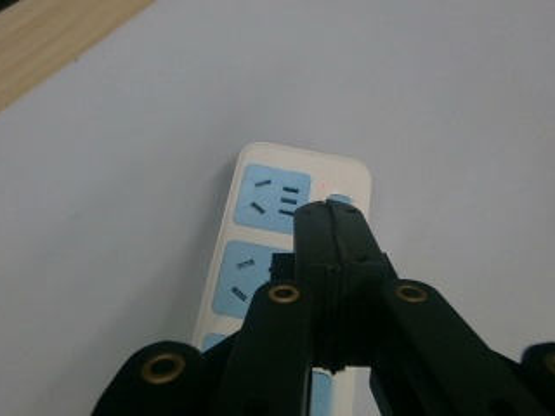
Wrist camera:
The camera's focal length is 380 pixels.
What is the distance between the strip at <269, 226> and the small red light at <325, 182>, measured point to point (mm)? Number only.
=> 37
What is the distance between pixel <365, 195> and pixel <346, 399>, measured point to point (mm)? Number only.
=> 95
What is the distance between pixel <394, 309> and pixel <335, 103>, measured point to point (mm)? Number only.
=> 202
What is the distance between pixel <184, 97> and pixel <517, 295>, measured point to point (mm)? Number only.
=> 231
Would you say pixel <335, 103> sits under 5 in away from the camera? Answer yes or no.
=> no
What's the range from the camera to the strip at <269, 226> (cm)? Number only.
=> 18.0
